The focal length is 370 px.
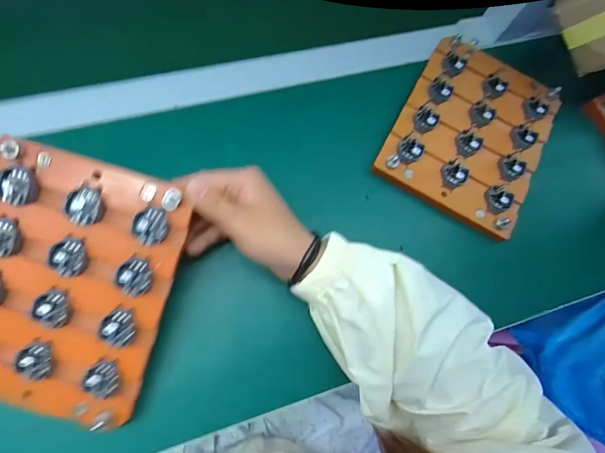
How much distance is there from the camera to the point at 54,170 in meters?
0.278

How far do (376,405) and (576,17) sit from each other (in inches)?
15.26

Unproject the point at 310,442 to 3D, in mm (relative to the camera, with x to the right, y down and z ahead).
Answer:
(9, 240, 410)

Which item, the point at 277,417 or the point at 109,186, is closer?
the point at 109,186

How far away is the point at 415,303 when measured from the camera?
0.274 meters

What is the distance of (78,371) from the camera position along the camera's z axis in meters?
0.276

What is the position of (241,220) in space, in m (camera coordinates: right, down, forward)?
(-0.044, -0.004, 0.268)

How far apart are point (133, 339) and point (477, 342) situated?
10.22 inches

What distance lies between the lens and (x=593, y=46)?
1.124ft

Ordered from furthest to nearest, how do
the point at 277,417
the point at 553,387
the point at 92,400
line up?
1. the point at 553,387
2. the point at 277,417
3. the point at 92,400

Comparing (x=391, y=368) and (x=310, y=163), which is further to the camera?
(x=310, y=163)

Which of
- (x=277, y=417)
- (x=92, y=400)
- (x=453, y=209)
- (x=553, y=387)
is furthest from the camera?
(x=553, y=387)

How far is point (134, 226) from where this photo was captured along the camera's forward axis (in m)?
0.277

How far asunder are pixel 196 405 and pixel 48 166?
0.723 ft

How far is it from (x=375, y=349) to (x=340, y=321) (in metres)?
0.033

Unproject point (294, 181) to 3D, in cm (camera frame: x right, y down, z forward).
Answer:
(-1.0, -5.3, 43.7)

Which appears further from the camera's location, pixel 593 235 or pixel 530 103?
pixel 593 235

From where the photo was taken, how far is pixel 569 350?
0.547 meters

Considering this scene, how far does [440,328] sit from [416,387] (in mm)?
49

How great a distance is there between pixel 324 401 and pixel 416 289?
0.743ft

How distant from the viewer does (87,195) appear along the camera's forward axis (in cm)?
27.6

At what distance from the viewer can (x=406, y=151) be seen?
0.366 m

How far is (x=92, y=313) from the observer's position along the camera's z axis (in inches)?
10.95
